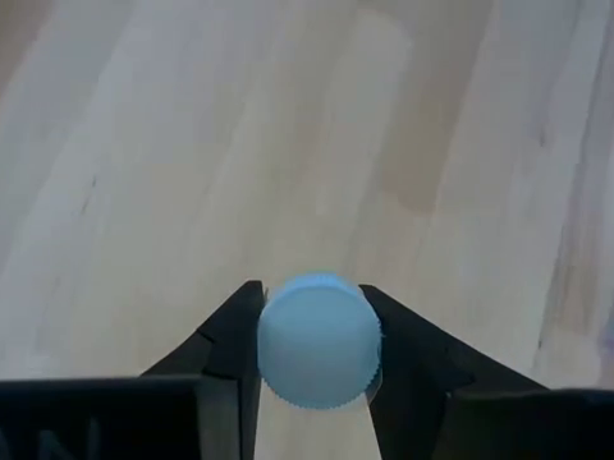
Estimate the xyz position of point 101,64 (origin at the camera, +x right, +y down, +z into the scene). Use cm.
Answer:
(-13.3, -10.8, 26.0)

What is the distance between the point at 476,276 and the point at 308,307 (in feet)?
0.741

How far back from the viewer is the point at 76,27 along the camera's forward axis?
26.1 centimetres

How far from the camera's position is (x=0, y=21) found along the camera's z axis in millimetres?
252

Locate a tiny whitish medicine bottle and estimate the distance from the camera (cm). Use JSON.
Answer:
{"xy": [312, 339], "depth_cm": 8.7}

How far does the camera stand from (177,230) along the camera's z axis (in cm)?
25.0

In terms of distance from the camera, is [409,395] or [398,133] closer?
[409,395]

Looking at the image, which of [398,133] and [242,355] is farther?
[398,133]

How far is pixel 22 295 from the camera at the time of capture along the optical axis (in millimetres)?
227

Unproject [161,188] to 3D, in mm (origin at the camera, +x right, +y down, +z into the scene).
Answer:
(-91, -26, 253)

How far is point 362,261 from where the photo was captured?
26.9 centimetres

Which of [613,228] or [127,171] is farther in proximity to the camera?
[613,228]

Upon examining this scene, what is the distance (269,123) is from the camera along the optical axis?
10.80 inches

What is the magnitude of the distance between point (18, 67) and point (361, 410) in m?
0.303

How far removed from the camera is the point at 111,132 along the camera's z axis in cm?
25.3

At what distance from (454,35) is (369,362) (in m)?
0.303

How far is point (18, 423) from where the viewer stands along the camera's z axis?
0.033 m

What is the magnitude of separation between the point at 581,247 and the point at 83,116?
0.348 meters
